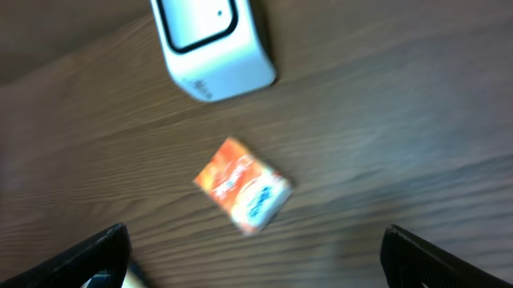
Prompt: If the photo is cropped starting at the upper edge, would the orange Kleenex tissue pack at <243, 184> be removed before the white scanner at <212, 36>?
Response: No.

Prompt: If the image were displayed upside down on a monitor, which of the orange Kleenex tissue pack at <243, 184> or the white scanner at <212, 36> would a viewer see further up the screen?
Response: The orange Kleenex tissue pack.

